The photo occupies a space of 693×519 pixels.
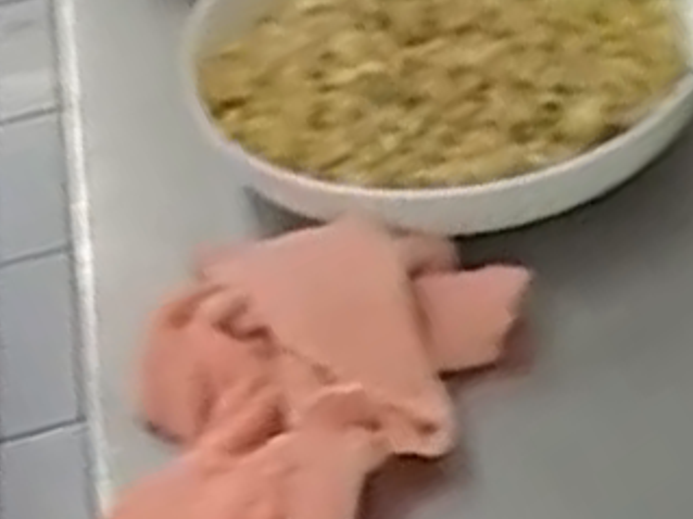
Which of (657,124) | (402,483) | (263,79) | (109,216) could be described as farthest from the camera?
(109,216)

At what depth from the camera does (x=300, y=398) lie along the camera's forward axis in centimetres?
56.5

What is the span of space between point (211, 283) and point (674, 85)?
0.20 metres

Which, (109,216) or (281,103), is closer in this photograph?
(281,103)

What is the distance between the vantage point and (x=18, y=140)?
8.105ft

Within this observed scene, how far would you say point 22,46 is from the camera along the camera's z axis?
2679mm

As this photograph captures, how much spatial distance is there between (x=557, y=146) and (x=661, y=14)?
0.10m

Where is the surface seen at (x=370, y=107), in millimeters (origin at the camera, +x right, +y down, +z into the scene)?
(10, -61, 644)

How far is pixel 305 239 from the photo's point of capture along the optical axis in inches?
24.81

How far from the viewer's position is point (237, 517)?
0.55 metres

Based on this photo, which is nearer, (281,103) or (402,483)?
(402,483)

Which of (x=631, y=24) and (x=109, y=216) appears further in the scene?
(x=109, y=216)

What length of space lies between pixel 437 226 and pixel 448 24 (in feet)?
0.28

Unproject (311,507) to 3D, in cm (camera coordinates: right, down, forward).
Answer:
(-1.2, 8.5, 55.1)

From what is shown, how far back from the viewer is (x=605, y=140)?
63.0 centimetres

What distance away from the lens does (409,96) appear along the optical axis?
25.18 inches

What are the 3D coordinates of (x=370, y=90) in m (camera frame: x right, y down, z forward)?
(0.010, -0.069, 0.645)

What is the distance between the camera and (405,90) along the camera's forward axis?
64.0cm

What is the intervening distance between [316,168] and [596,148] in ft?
0.38

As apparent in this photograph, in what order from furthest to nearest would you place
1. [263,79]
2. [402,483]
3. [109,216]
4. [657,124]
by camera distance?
[109,216] > [263,79] > [657,124] > [402,483]

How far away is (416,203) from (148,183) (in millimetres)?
218

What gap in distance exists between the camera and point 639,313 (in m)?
0.66

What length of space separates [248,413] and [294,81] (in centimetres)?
17.0
